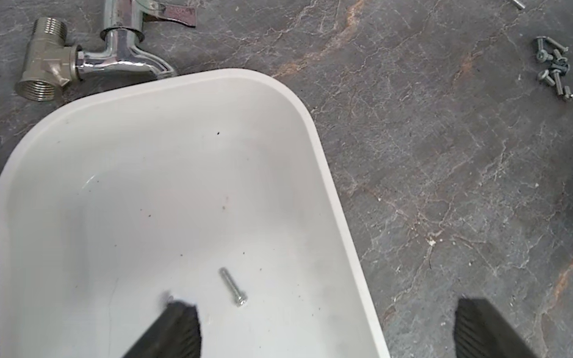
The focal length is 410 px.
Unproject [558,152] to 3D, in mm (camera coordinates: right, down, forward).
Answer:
(238, -22, 340)

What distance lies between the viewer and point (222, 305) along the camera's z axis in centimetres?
27.3

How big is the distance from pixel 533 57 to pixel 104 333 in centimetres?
40.0

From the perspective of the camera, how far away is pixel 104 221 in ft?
0.899

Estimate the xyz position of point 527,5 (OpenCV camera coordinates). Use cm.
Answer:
(24.8, -16.5, 37.8)

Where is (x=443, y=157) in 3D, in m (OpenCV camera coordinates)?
(0.128, -0.017, 0.323)

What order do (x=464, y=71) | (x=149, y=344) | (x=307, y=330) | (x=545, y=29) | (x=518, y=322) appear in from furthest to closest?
1. (x=545, y=29)
2. (x=464, y=71)
3. (x=518, y=322)
4. (x=307, y=330)
5. (x=149, y=344)

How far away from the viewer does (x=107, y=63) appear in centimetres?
28.1

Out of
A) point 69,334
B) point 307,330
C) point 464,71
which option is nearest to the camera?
point 69,334

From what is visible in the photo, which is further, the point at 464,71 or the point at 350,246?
the point at 464,71

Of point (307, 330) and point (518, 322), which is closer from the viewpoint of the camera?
point (307, 330)

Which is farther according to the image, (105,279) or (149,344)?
(105,279)

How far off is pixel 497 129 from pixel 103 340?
1.038 ft

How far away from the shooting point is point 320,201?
0.805 ft

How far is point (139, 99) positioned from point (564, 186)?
335 mm

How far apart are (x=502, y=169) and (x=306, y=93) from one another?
0.564ft

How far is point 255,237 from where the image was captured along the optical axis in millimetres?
285

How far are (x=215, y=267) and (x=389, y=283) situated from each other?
0.117 meters

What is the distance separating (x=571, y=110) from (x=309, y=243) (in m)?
0.275

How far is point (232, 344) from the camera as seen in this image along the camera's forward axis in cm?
27.0

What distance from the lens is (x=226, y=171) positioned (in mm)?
292

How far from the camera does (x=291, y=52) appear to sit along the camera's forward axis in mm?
325

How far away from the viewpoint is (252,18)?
1.071 ft
